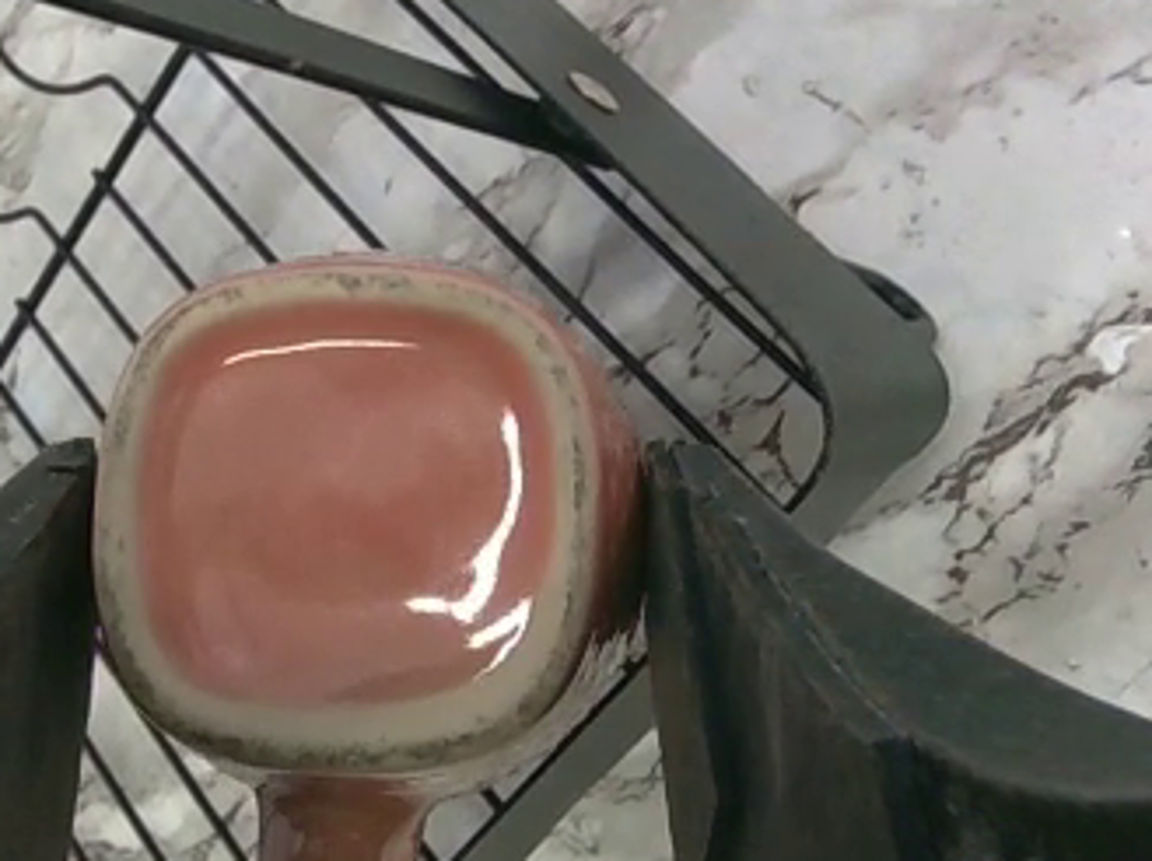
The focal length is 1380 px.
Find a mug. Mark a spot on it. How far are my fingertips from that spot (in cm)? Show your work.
Where the fingertips would meet: at (401, 487), depth ≈ 14.9 cm
Mug: at (369, 474), depth ≈ 12.3 cm
Ahead = object depth - fingertip depth = 12.3 - 14.9 = -2.6 cm
Right of the fingertips ≈ -0.2 cm
Down from the fingertips ≈ -0.5 cm
Straight-line distance = sqrt(ahead^2 + right^2 + down^2) = sqrt((-2.6)^2 + (-0.2)^2 + (-0.5)^2) = 2.7 cm
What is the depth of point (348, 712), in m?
0.12
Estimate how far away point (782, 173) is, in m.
0.23
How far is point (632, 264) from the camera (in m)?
0.24
